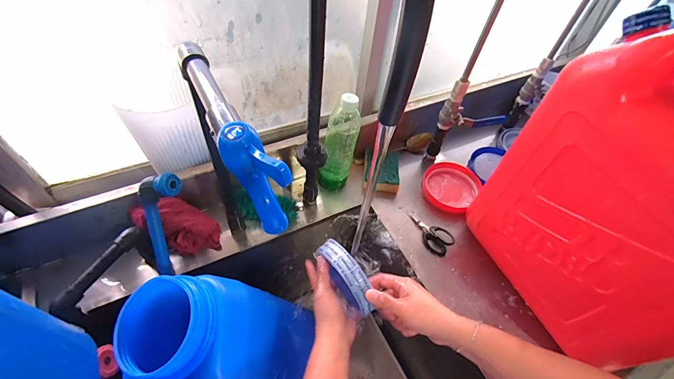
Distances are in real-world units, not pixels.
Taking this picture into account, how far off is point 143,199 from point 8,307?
10.45 inches

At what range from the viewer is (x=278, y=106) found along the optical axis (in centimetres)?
71.8

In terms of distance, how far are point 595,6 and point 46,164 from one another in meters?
1.297

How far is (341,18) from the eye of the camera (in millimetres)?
630

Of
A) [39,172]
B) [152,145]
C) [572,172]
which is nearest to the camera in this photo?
[572,172]

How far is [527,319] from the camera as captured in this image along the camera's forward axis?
0.552 meters

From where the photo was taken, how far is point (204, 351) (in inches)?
15.46

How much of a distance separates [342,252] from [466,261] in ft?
0.917

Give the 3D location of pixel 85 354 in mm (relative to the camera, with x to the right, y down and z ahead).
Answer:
(-266, 175, 348)

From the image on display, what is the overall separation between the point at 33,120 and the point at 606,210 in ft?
2.748

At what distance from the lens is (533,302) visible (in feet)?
1.749

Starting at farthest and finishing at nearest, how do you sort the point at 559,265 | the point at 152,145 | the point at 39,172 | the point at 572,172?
1. the point at 39,172
2. the point at 152,145
3. the point at 559,265
4. the point at 572,172

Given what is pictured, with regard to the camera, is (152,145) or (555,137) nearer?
(555,137)

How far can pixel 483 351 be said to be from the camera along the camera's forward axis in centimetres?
39.7

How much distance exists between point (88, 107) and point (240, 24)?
30.4 centimetres

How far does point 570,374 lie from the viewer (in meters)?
0.355

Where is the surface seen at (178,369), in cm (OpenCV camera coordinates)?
(-18.4, 20.9, 38.2)

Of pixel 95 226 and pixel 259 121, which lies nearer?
pixel 95 226

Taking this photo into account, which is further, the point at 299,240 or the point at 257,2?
the point at 299,240

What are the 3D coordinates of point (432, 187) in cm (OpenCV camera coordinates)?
(20.8, -0.5, 71.9)

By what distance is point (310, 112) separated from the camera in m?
0.485

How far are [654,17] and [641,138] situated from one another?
0.132m

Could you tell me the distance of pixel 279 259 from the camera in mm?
664
